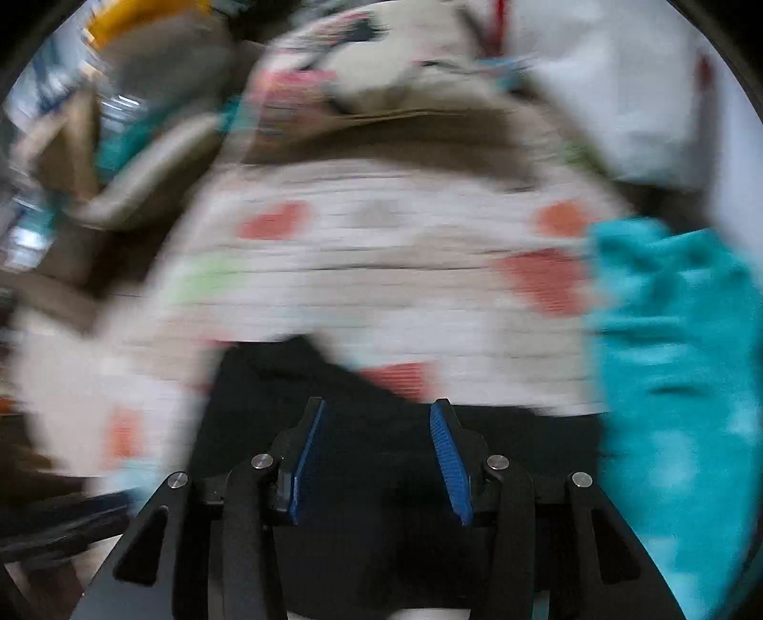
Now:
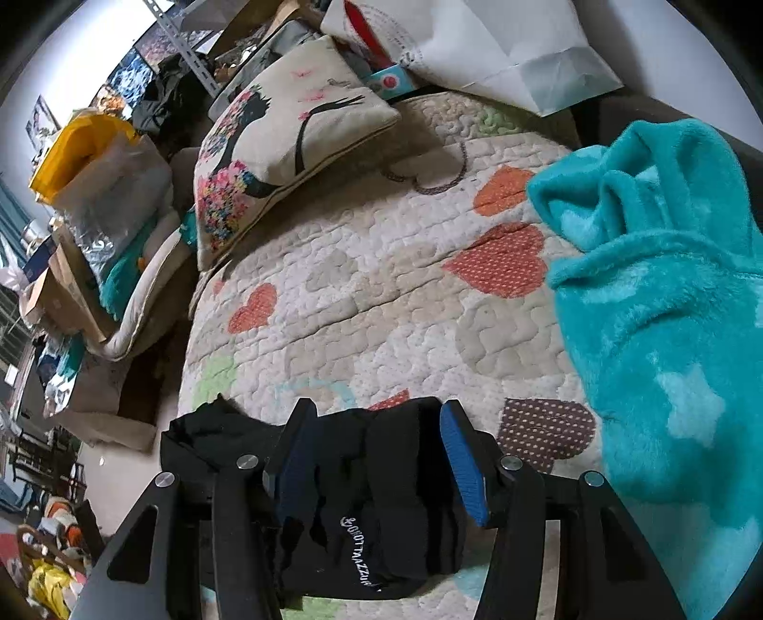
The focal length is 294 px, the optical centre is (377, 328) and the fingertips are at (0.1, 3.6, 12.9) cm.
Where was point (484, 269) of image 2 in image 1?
[530, 280]
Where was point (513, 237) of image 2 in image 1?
[563, 263]
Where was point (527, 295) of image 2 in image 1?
[564, 319]
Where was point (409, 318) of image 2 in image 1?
[449, 294]
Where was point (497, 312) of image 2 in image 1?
[535, 322]
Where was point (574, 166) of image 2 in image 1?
[636, 233]
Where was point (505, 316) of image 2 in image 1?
[541, 329]
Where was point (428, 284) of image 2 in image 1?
[473, 270]
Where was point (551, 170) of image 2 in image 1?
[616, 226]
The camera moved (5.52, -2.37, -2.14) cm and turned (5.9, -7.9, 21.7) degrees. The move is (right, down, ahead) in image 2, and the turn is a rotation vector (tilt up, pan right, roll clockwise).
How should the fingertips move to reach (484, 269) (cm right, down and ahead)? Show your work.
Match in image 1: (530, 280)
Lens distortion: too large to triangulate
Depth: about 25.2 cm
Right of the camera: about 9.7 cm
Down from the camera: about -5.4 cm
From the fingertips = (right, down, depth) - fingertips = (9.7, -5.4, 25.2) - (0.1, 3.6, 12.9) = (9.6, -9.0, 12.3) cm
Is that point where the fingertips would close? no
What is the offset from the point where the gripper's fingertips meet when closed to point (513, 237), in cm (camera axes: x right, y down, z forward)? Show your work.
Match in image 1: (563, 263)
Lens distortion: too large to triangulate
Depth: about 25.1 cm
Right of the camera: about 13.0 cm
Down from the camera: about -8.8 cm
From the fingertips = (right, down, depth) - fingertips = (13.0, -8.8, 25.1) - (0.1, 3.6, 12.9) = (12.9, -12.4, 12.2) cm
Is that point where the fingertips would close? no
